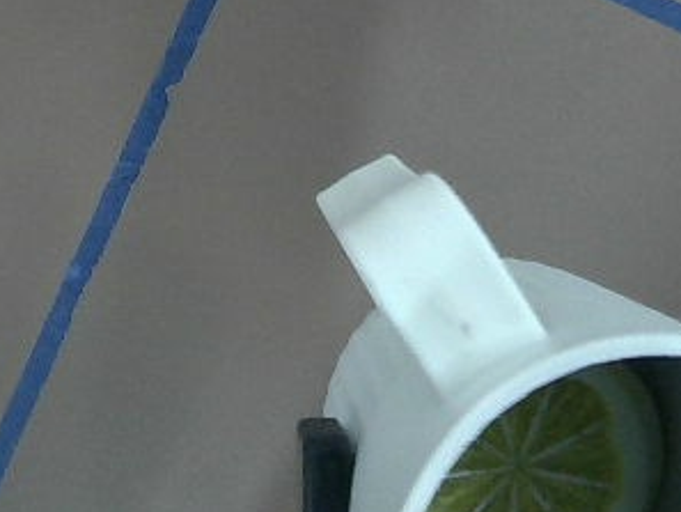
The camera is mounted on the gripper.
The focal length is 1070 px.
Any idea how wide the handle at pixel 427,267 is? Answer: I'd put it at 22 mm.
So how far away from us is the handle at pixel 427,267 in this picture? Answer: Somewhere near 182 mm.
